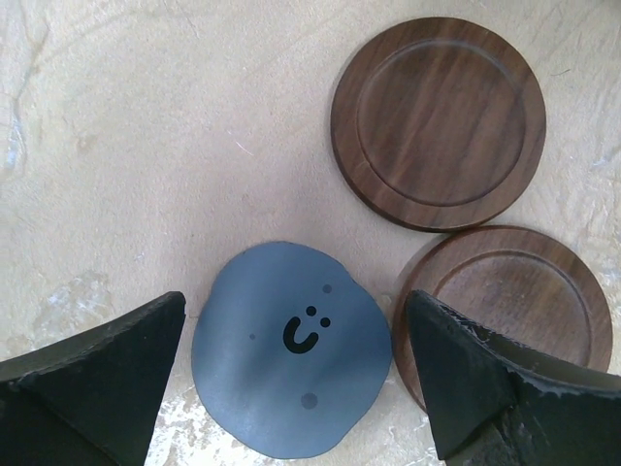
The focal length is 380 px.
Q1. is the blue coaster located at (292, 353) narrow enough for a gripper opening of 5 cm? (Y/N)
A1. N

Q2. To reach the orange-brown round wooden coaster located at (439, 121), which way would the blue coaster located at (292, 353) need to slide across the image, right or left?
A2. right

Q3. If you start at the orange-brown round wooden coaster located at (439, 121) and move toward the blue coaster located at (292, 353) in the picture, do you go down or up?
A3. down

